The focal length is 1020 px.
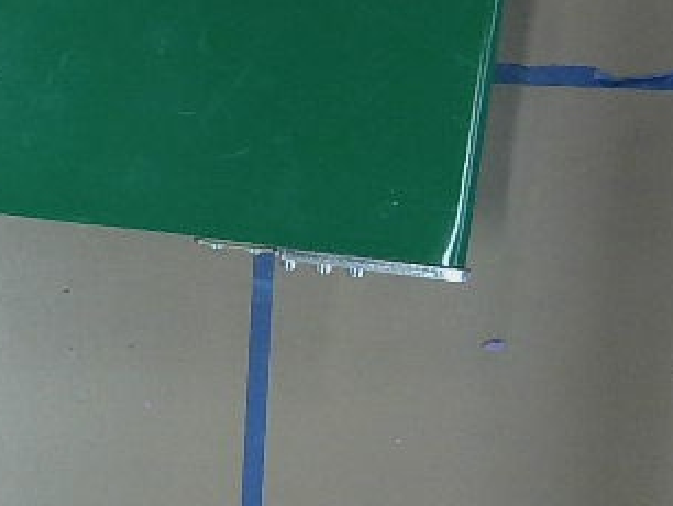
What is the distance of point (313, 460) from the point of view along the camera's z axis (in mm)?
508

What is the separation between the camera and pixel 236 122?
0.407 m

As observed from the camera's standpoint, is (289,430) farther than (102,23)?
Yes

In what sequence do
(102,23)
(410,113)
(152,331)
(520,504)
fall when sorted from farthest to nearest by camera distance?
(520,504), (152,331), (410,113), (102,23)

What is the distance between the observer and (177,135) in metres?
0.403

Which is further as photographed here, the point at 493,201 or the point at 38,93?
the point at 493,201

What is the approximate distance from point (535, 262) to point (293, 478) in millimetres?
159

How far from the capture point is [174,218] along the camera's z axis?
1.339ft

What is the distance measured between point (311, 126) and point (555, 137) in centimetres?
14.7

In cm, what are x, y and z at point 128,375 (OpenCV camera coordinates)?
(-10.0, 5.9, 48.6)

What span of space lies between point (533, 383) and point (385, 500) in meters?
0.093

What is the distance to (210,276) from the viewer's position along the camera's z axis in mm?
485

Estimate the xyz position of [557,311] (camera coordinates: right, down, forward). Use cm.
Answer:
(10.8, 2.8, 51.7)

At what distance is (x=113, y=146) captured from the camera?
400mm

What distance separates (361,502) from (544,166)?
0.616ft

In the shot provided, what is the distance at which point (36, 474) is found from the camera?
486mm

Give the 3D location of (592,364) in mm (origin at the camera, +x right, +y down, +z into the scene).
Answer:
(126, 54, 525)

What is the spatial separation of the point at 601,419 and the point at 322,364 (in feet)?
0.472

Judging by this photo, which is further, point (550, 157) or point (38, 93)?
point (550, 157)

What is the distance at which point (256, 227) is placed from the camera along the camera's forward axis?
41.4cm

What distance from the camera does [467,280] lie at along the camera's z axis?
508 mm

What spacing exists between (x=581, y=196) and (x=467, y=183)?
108 mm

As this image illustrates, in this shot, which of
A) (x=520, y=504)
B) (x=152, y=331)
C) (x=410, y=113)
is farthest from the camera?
(x=520, y=504)
